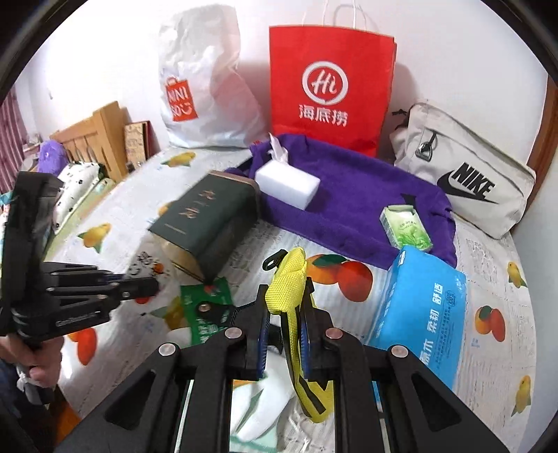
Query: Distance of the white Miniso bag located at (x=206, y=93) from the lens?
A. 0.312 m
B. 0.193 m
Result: A
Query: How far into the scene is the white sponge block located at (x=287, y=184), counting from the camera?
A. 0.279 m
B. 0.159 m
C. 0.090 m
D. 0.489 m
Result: A
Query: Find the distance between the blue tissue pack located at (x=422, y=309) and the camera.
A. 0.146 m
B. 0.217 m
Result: A
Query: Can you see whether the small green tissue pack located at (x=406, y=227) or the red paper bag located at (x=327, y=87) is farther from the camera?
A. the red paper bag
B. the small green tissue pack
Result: A
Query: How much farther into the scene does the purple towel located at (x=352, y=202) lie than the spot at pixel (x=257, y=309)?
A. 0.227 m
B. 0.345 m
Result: A
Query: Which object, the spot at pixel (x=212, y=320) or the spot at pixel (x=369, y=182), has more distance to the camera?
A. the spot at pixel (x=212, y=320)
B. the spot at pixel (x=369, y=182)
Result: B
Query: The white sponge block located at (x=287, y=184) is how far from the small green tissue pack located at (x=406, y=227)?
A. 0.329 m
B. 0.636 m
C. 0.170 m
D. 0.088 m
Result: C
